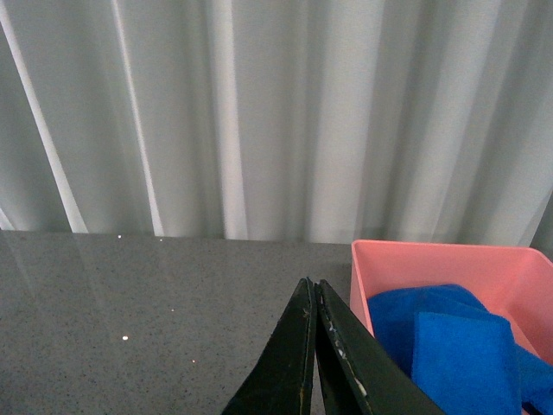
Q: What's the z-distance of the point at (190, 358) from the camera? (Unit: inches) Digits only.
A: 17.1
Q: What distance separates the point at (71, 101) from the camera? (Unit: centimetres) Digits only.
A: 56.1
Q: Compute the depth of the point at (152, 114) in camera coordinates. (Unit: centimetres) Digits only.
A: 55.1
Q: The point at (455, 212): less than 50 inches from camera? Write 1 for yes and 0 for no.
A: 1
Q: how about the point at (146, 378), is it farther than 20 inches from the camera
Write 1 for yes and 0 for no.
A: 0
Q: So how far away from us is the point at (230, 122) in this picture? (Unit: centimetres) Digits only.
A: 55.1
